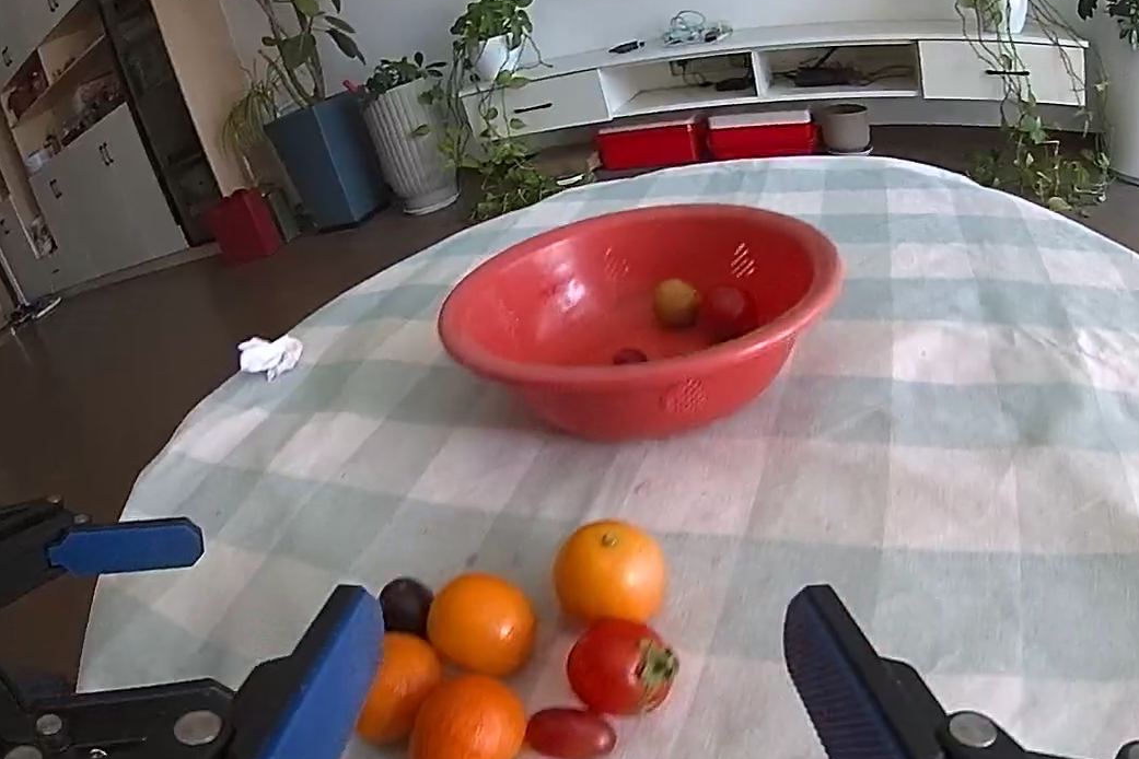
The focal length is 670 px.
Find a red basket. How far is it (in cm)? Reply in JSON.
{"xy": [543, 318], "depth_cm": 38.3}
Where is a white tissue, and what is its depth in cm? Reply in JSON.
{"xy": [276, 358], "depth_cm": 45.4}
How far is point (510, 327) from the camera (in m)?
0.36
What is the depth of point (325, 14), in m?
2.14
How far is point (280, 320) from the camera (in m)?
2.00
